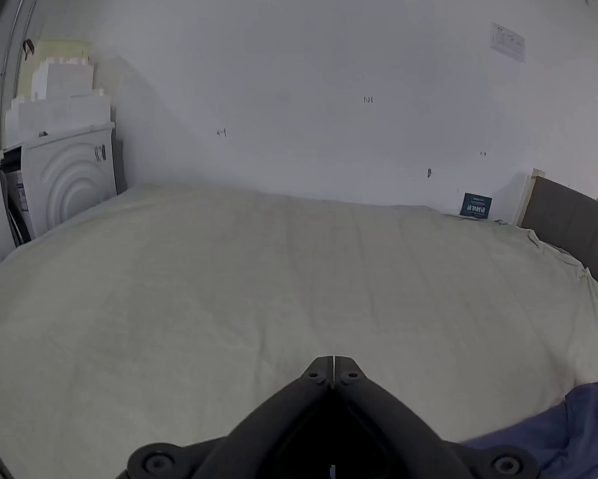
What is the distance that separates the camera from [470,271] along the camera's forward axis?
22.81 inches

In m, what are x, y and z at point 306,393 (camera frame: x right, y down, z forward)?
(0.001, 0.054, 0.079)

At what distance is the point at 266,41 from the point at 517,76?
3.990ft

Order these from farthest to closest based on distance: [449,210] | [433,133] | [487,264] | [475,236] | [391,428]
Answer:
[449,210]
[433,133]
[475,236]
[487,264]
[391,428]

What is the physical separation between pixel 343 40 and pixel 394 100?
0.347 m

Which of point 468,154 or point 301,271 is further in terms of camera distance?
point 468,154

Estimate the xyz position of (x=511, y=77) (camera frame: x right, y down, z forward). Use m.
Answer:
(0.995, -0.820, 0.777)

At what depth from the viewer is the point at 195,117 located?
1078 millimetres

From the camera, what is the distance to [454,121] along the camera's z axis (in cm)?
94.1

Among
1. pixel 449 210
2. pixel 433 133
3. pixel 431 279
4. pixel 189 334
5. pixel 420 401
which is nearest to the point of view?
pixel 420 401

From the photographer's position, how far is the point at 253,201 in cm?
97.5

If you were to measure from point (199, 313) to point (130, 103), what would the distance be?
130.3cm

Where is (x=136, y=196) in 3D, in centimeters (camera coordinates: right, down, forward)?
(-69.4, -18.2, 94.5)

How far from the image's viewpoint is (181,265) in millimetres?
540

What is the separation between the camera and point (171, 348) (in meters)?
0.339

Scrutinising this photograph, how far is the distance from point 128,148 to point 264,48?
0.877 metres

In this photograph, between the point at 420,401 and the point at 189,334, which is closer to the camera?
the point at 420,401

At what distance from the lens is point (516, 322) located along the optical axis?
0.395 m

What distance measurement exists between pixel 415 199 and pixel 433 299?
76.9cm

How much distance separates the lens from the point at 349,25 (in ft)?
2.727

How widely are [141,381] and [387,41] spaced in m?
1.324

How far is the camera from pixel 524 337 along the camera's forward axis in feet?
1.157

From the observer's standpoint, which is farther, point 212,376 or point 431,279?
point 431,279
